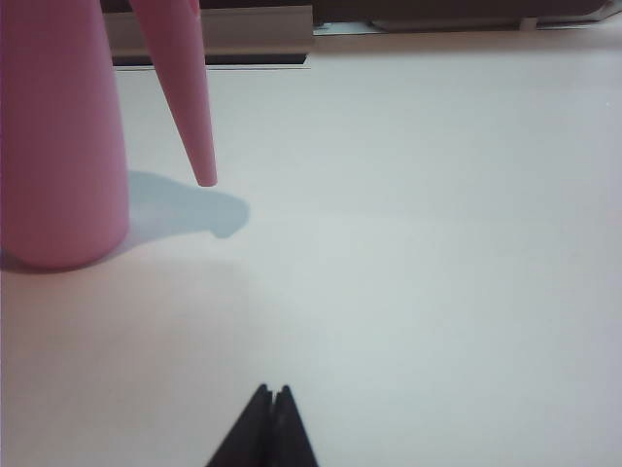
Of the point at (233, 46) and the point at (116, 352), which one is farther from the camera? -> the point at (233, 46)
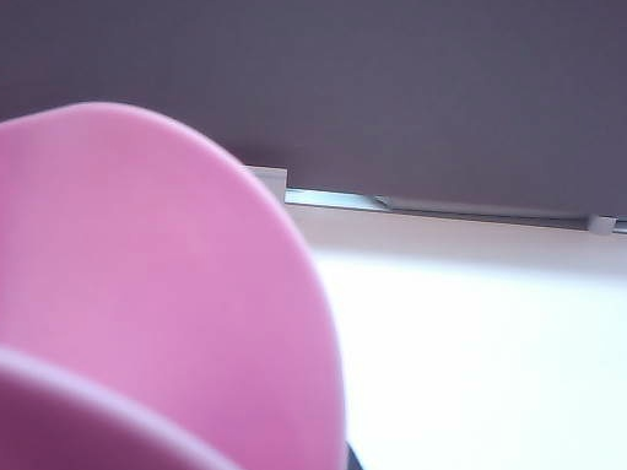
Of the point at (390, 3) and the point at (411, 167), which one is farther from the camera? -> the point at (411, 167)
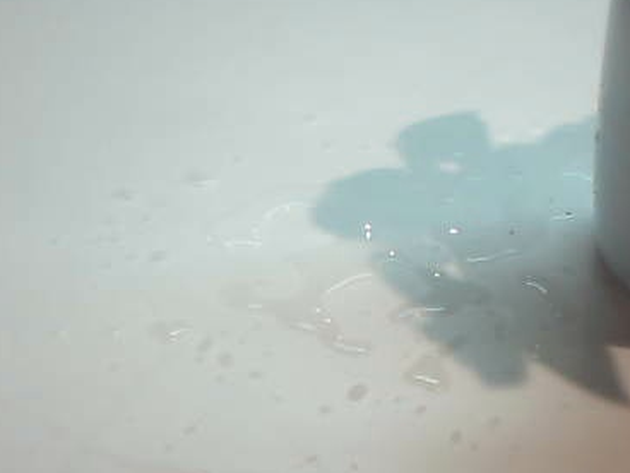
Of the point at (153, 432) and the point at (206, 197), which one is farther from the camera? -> the point at (206, 197)
